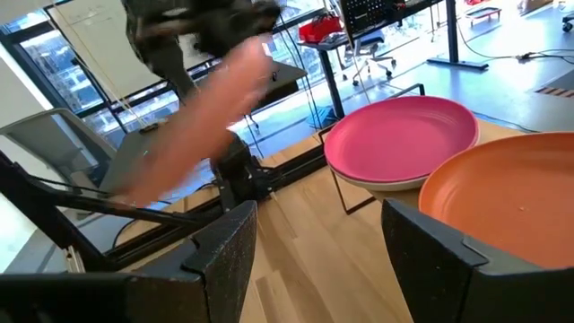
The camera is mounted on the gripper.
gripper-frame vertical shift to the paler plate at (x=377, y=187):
down 9.0 cm
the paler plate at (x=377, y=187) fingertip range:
24.4 cm
